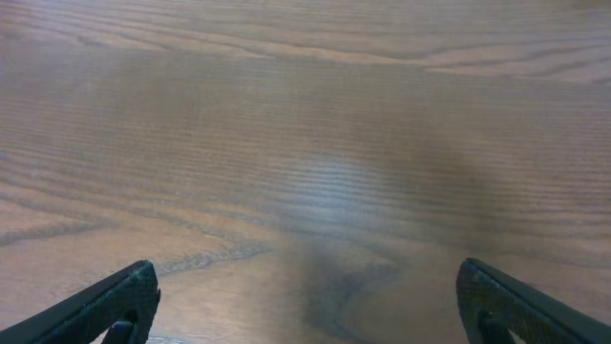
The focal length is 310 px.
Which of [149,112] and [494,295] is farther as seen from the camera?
[149,112]

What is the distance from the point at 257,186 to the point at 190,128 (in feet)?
0.260

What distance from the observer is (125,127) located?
0.822 ft

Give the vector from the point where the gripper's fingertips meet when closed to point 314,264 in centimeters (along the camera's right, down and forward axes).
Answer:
(0.8, 2.3, 9.6)

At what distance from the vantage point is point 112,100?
0.267 metres

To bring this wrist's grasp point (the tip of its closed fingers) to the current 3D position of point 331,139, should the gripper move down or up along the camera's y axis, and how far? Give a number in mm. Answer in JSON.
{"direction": "up", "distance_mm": 59}

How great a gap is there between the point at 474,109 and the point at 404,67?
72 mm

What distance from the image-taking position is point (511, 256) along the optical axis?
19.1 cm

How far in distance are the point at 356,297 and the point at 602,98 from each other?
27.2 cm

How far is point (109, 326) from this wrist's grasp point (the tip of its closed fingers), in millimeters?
51

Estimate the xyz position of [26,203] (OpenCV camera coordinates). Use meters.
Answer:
(-0.195, 0.023, 0.216)

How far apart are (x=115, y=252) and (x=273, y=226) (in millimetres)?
102

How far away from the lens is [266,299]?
18.1 centimetres

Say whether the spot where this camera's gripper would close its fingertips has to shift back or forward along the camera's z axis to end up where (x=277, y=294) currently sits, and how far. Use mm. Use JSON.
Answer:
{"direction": "forward", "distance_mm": 87}

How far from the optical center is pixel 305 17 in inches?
12.84

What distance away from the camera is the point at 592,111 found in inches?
9.94

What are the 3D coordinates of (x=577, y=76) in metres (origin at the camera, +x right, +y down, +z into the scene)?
(0.246, -0.084, 0.274)

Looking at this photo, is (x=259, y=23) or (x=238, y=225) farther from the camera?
(x=259, y=23)

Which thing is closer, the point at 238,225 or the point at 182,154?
the point at 238,225

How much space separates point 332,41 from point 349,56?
0.028 meters

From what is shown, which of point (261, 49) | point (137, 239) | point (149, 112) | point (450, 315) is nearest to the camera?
point (450, 315)

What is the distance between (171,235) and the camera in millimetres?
202

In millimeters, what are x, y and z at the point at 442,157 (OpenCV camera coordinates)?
(105, -10, 231)

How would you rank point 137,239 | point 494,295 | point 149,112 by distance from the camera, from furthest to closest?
point 149,112
point 137,239
point 494,295

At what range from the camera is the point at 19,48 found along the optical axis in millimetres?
308

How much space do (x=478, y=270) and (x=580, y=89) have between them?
0.925ft

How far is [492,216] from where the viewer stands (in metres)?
0.206
